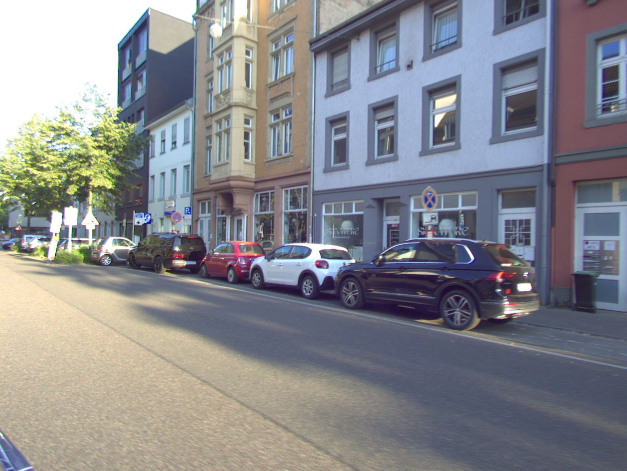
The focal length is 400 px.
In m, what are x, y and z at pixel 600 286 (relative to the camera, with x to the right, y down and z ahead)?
(6.95, 1.19, 9.79)

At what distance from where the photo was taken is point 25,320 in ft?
24.3

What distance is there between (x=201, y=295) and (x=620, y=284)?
10514 mm

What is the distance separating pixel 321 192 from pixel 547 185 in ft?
28.1

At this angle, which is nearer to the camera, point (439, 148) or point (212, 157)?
point (439, 148)

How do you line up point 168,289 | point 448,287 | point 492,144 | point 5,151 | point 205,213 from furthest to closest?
1. point 5,151
2. point 205,213
3. point 168,289
4. point 492,144
5. point 448,287

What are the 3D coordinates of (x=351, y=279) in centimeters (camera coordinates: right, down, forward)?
(89, 102, 962)

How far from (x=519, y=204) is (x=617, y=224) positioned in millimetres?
3079

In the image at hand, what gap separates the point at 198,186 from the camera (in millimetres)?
25632

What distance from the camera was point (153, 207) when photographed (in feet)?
104

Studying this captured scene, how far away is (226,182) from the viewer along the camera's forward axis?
20345mm

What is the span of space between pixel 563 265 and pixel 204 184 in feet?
65.8

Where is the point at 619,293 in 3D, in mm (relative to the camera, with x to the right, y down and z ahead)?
(7109, 1317, 9416)

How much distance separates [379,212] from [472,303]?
813cm

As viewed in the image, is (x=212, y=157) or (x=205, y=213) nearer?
(x=212, y=157)

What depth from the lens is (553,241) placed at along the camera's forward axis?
10.2 meters

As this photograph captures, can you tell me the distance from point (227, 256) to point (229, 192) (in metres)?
7.07

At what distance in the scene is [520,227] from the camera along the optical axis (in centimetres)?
1256

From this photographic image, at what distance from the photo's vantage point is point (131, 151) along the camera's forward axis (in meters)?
25.7

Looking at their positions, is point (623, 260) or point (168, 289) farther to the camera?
point (168, 289)

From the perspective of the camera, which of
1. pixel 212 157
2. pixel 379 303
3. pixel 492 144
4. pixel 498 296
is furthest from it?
pixel 212 157

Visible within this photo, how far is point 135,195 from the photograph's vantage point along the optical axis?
34551 mm

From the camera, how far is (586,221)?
1004 centimetres
